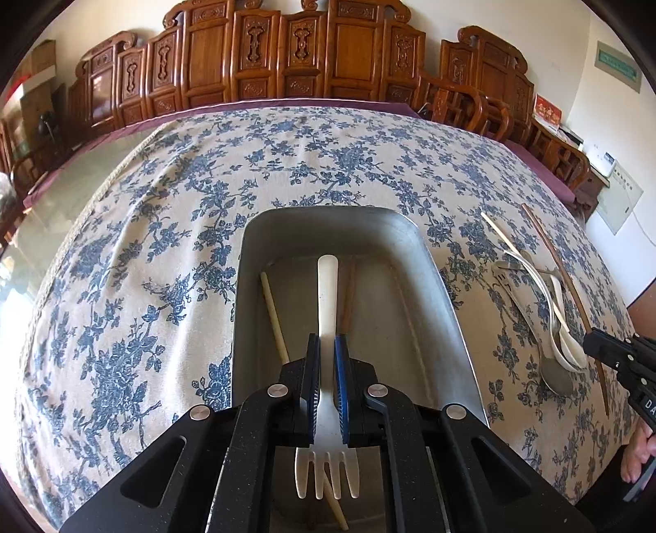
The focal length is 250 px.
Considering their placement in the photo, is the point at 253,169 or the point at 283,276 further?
the point at 253,169

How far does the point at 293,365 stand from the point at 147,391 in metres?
0.129

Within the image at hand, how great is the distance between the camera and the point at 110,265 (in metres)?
0.188

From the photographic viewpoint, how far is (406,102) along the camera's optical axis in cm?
97.9

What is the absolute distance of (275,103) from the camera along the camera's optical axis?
854mm

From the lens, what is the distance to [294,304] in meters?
0.185

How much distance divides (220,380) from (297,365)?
0.278ft

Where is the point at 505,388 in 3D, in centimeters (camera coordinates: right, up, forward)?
(14.5, -9.0, 15.4)

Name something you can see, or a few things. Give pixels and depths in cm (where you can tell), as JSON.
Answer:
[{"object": "cream chopstick", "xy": [274, 316], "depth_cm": 17.5}, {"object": "white plastic fork", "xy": [327, 295]}, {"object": "grey metal bin", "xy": [435, 263]}, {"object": "blue floral cloth", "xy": [164, 230], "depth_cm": 22.6}, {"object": "brown chopstick", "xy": [349, 295], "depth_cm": 19.5}]

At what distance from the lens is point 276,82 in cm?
88.2

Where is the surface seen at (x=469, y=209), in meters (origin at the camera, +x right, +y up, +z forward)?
(0.190, 0.094, 0.292)

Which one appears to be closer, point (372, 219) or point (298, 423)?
point (298, 423)

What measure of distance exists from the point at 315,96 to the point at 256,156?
3.031 feet

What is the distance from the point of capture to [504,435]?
0.426ft

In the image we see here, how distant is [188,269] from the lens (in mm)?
197

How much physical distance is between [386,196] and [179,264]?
23.7 cm

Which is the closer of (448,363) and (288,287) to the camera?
(448,363)

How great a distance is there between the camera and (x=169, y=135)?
365 mm
